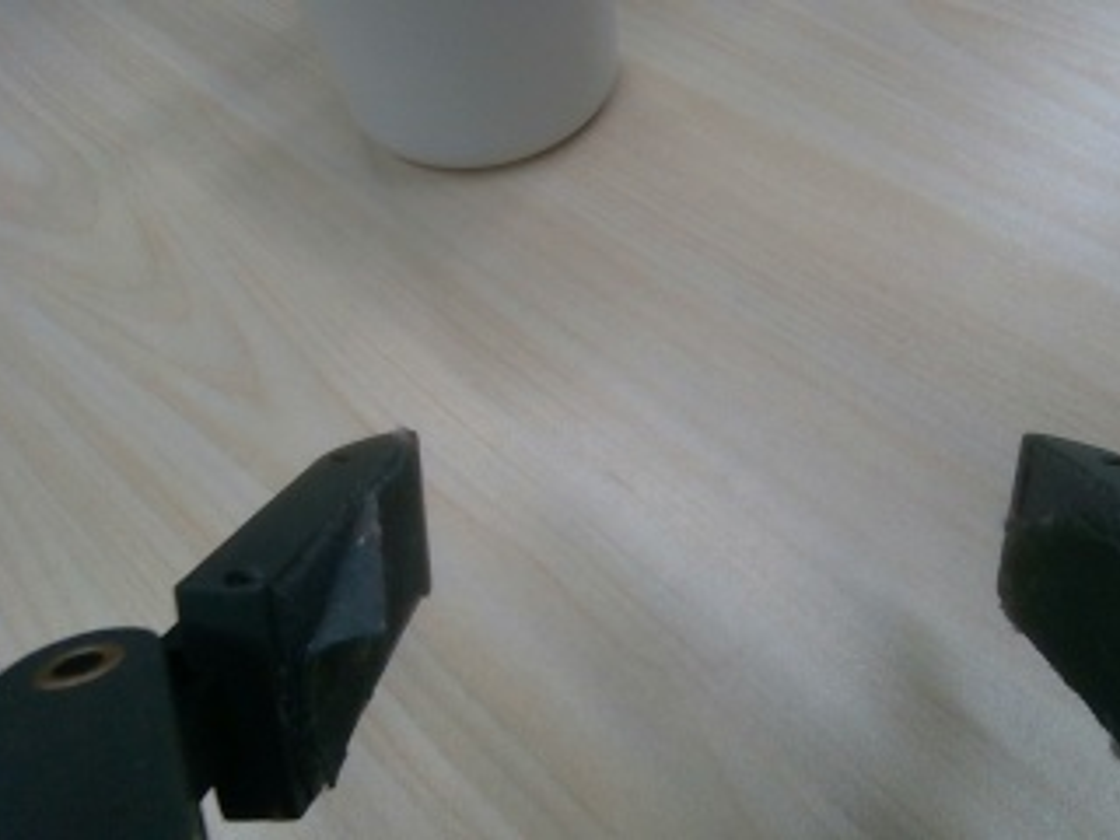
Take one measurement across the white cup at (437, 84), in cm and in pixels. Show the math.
True size ≈ 6.3 cm
Opposite edges: (341, 84), (610, 84)
Apparent size = 610 - 341 = 269 px
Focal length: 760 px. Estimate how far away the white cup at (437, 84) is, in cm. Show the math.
Distance from the camera = focal length · true size / apparent size = 760 · 6.3 / 269 = 17.8 cm
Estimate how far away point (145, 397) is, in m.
0.161
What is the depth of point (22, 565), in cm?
14.3
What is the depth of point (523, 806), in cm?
11.7
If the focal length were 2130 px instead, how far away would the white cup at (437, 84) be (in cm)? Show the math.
Distance from the camera = focal length · true size / apparent size = 2130 · 6.3 / 269 = 49.9 cm
